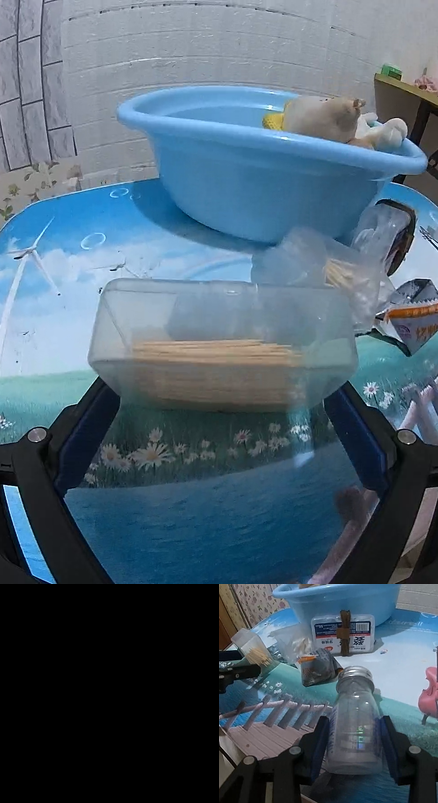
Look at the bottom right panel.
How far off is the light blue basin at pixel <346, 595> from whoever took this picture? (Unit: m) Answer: 0.168 metres.
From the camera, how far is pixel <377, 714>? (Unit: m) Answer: 0.117 metres.
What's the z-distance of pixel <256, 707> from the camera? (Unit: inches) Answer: 7.5 inches.
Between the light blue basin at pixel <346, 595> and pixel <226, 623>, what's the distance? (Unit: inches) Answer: 84.4 inches.
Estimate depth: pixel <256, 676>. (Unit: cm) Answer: 20.8 centimetres.
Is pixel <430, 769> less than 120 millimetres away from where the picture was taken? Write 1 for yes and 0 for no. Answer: 1
